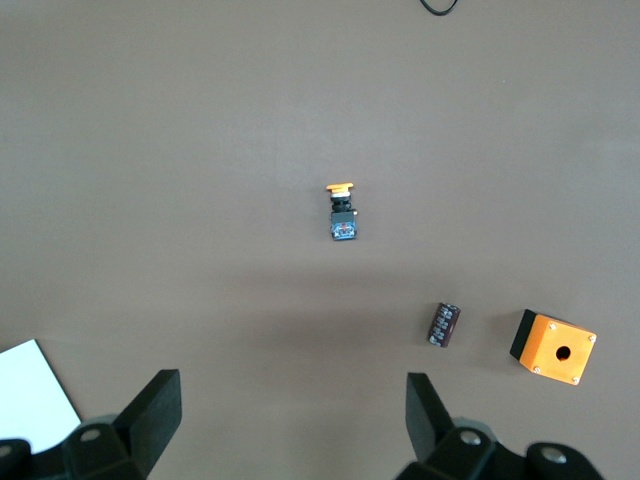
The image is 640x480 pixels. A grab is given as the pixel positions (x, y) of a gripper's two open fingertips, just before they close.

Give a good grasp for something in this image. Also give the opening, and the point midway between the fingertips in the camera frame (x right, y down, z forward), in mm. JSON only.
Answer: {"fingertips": [[324, 213], [361, 209]], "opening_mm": 55, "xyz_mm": [29, -44, 568]}

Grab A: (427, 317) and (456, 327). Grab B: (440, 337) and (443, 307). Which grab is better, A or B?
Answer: A

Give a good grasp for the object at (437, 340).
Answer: [[423, 310], [460, 334]]

